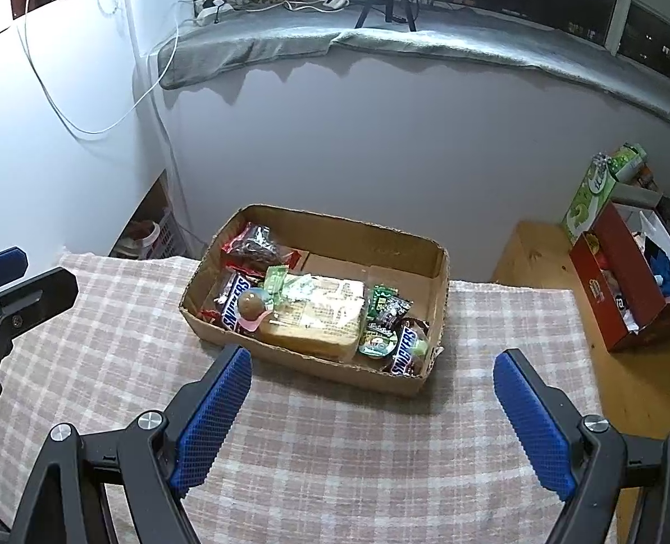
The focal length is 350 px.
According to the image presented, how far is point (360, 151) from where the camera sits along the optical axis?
0.75m

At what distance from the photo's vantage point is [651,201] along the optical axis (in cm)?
59.4

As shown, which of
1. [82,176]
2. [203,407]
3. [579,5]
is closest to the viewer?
[203,407]

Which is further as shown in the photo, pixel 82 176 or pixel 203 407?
pixel 82 176

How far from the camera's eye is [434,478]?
0.906 feet

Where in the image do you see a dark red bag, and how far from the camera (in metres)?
(255, 248), 0.404 metres

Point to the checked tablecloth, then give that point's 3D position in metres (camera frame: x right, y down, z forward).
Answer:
(368, 474), at (0.027, 0.191, 0.284)

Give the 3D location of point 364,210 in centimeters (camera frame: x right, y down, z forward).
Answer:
(7.5, -15.9, 88.7)

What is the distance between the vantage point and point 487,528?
0.768 feet

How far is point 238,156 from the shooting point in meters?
0.79

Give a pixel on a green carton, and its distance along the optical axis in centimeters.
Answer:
(592,195), 67.6 centimeters

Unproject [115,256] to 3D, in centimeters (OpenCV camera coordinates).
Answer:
(-60.1, -3.5, 80.8)

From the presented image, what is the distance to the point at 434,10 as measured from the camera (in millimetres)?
850

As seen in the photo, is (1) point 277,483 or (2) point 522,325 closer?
(1) point 277,483

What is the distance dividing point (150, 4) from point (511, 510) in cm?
108.7

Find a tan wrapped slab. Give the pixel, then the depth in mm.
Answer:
[320, 315], 341 mm

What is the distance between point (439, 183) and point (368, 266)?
1.529ft

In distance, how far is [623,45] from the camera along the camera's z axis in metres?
0.88

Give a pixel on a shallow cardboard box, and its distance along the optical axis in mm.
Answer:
[311, 360], 301 mm

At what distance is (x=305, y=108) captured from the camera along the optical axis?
68.4 cm

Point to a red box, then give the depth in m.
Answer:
[626,284], 0.563 m

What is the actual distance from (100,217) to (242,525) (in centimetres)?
63.7

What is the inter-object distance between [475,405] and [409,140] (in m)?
0.59
